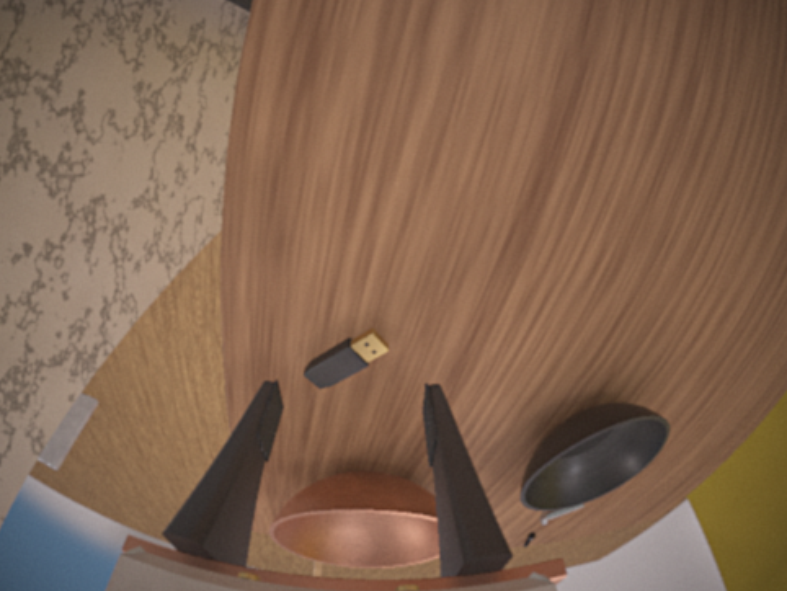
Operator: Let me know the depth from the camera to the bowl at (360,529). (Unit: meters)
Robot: 0.241 metres
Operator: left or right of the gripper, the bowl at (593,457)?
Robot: right
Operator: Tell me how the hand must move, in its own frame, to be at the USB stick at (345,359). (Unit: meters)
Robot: left 0.004 metres, then up 0.000 metres, then forward 0.023 metres
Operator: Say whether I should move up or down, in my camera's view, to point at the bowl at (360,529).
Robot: down
